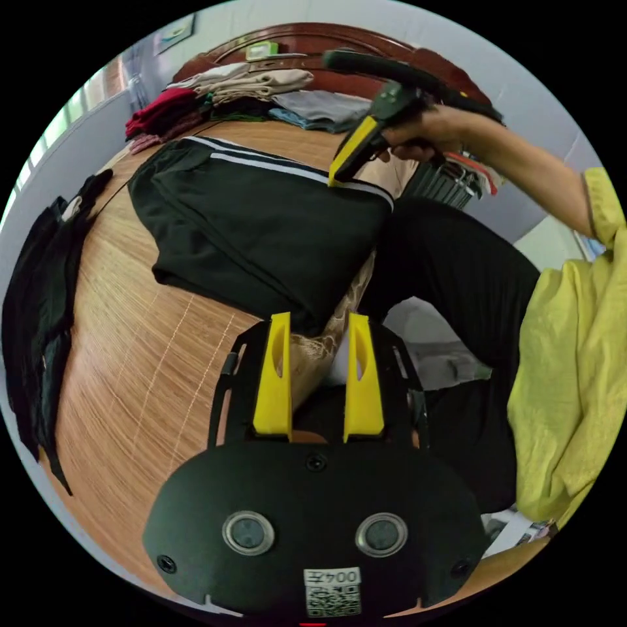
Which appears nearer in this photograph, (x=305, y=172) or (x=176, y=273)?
(x=176, y=273)

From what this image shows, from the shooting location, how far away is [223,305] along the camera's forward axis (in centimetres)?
24.4

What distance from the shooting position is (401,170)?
0.515 m

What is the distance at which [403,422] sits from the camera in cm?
6.2

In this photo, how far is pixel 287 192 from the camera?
0.276 m

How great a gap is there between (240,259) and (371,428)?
0.253 metres

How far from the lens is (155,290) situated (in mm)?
246

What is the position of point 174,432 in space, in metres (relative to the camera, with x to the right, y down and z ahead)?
(-0.200, 0.158, 0.187)

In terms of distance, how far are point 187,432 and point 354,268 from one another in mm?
336

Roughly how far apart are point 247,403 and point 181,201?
1.274 feet

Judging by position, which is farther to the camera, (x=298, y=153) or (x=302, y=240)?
(x=298, y=153)

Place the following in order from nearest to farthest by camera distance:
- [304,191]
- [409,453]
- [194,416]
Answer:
[409,453] → [194,416] → [304,191]

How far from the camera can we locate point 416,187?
2.538 feet

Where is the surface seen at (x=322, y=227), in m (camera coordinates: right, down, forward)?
(0.010, -0.139, 0.257)

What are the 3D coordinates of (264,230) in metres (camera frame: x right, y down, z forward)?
(-0.076, -0.133, 0.248)

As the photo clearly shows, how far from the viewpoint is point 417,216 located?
1.094 ft

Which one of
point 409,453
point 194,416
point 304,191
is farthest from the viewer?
point 304,191

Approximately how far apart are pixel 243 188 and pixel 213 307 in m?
0.224

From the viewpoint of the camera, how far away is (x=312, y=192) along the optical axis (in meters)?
0.278

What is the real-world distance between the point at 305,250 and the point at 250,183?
0.199 m

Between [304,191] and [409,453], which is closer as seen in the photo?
[409,453]

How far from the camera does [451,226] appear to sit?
289 mm

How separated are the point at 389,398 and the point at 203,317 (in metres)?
0.260
